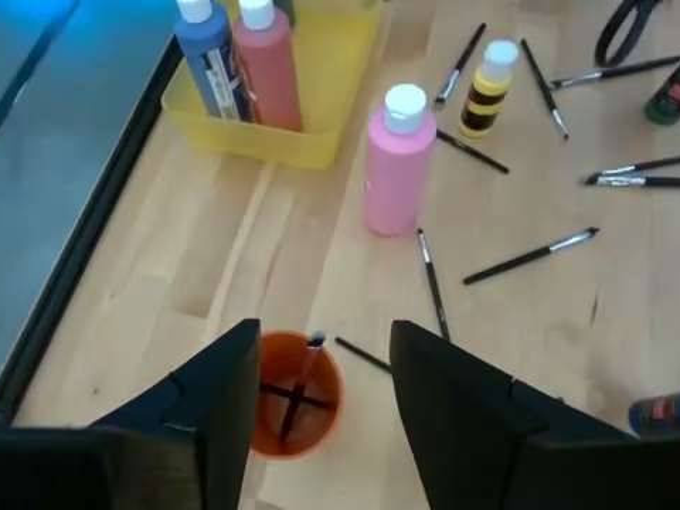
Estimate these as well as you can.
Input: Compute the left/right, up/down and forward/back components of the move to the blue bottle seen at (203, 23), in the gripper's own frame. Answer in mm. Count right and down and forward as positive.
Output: [-80, -113, 344]
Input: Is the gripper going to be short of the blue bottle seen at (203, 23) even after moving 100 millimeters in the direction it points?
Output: Yep
